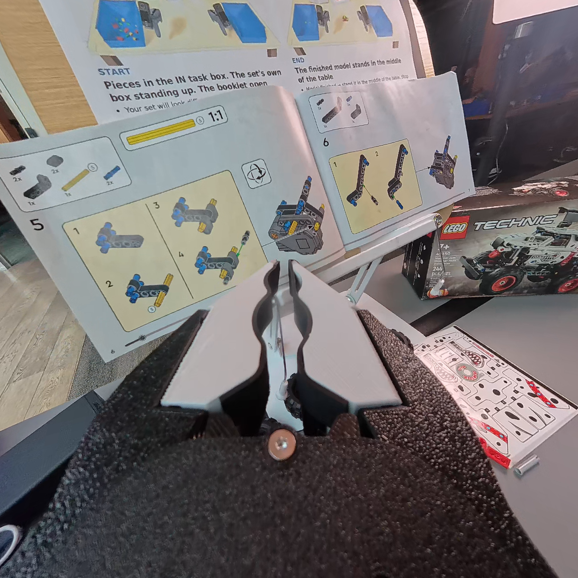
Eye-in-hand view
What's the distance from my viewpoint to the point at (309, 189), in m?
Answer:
Approximately 0.180 metres.
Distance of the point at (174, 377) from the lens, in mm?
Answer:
Estimated at 70 millimetres.
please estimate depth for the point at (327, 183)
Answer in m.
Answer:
The depth is 0.198 metres.
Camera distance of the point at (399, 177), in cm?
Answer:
Close to 22.4 centimetres.
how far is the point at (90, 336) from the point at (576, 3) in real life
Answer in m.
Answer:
Somewhere around 0.673 metres.
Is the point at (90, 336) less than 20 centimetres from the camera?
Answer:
Yes
